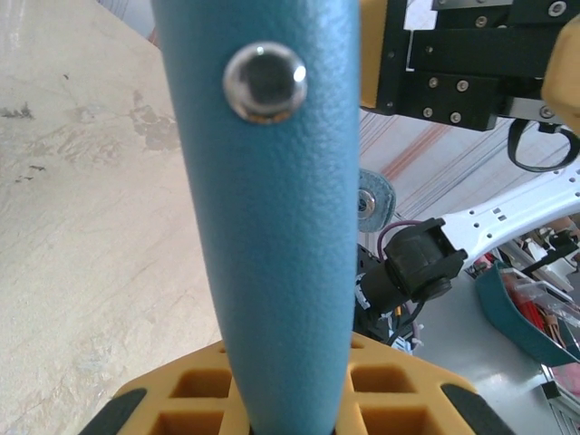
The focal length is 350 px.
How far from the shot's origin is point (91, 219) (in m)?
0.337

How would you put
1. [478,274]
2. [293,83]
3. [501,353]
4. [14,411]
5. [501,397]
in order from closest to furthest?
[293,83] → [14,411] → [501,397] → [501,353] → [478,274]

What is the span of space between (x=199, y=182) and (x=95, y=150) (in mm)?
406

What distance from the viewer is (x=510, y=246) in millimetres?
1164

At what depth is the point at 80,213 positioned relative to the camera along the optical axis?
1.092 ft

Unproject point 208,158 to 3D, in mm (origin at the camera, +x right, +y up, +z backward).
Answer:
(-9, 7, -43)

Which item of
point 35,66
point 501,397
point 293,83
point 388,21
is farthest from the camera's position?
point 501,397

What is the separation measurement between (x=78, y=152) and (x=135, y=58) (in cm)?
25.2

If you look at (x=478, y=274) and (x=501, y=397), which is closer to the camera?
(x=501, y=397)

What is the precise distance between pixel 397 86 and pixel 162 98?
1.409 feet

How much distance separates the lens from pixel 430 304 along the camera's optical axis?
0.629 metres

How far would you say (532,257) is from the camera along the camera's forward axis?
1.112m

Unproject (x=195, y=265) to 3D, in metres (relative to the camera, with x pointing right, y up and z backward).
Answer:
(-0.097, -0.053, -0.377)

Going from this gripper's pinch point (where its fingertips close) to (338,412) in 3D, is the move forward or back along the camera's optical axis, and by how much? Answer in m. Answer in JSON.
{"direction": "back", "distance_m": 0.038}

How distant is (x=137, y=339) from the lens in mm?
294

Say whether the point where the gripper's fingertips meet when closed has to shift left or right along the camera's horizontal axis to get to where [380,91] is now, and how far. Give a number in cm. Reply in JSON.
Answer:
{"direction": "right", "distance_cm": 4.9}

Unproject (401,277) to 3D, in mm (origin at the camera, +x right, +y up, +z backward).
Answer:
(143, -78, -439)

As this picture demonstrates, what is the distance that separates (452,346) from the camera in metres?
0.585

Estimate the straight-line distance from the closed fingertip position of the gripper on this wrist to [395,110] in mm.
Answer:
152

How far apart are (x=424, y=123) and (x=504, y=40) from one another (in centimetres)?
55.8

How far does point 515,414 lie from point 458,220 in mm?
387

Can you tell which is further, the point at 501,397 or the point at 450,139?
the point at 450,139

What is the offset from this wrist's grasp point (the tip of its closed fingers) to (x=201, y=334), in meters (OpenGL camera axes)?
(-0.081, -0.078, -0.238)

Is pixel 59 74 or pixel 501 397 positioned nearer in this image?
pixel 59 74

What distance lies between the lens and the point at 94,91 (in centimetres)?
44.8

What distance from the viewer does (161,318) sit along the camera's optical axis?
0.318 meters

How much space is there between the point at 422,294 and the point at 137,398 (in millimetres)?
417
